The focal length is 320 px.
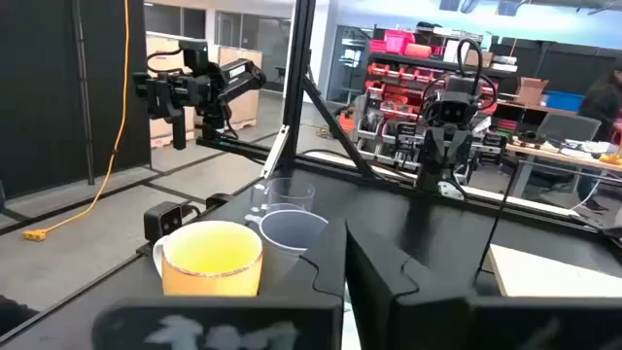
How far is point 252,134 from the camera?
3.746 m

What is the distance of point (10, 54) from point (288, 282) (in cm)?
234.5

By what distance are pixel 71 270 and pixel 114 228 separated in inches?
14.78

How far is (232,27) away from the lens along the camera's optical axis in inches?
179.74

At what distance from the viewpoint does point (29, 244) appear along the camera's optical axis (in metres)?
1.565

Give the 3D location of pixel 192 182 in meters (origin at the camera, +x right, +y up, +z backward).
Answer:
(-0.975, -0.048, -2.531)

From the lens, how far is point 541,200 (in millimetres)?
2368

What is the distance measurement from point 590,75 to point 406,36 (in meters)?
2.280

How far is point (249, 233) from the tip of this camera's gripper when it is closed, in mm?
211

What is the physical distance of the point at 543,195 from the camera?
8.330 feet

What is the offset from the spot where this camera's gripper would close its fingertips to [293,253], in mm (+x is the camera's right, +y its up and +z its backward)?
(-31, -58, -203)

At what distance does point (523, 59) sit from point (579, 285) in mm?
3748

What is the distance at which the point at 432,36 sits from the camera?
115.59 inches

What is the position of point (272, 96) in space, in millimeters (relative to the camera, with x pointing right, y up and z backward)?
(-588, 1144, -4510)

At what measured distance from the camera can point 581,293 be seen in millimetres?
386

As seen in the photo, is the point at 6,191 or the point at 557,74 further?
the point at 557,74

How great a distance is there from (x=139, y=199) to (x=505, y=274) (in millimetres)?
2252

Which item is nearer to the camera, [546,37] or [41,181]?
[41,181]

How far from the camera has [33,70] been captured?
5.723 feet

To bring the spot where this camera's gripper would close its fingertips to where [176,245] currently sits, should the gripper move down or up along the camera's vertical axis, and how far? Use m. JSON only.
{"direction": "down", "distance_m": 0.042}

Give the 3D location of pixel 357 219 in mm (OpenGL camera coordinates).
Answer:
(81, -80, -586)

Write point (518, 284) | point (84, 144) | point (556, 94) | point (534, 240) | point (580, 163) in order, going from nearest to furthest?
point (518, 284) → point (534, 240) → point (580, 163) → point (84, 144) → point (556, 94)

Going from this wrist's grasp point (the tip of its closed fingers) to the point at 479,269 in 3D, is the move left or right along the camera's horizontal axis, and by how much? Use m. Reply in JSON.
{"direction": "right", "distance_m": 0.247}

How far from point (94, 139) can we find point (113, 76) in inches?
17.78

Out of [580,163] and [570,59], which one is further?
[570,59]

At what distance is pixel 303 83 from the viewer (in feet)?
2.436

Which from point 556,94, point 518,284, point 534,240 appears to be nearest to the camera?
point 518,284
